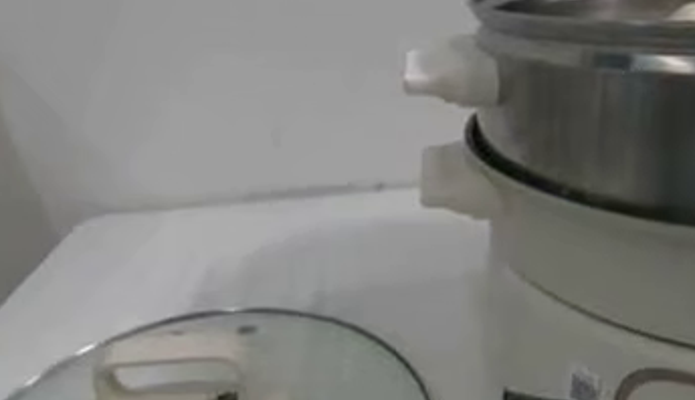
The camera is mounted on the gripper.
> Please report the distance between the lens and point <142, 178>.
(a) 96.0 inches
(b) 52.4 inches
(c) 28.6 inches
c
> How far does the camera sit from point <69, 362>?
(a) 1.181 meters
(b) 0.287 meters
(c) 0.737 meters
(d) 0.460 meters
d
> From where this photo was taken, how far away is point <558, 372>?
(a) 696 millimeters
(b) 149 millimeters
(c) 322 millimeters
c
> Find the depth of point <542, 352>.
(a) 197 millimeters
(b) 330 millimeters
b
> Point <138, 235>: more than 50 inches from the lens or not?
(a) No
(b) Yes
a
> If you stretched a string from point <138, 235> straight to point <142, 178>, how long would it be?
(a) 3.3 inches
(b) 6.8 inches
a
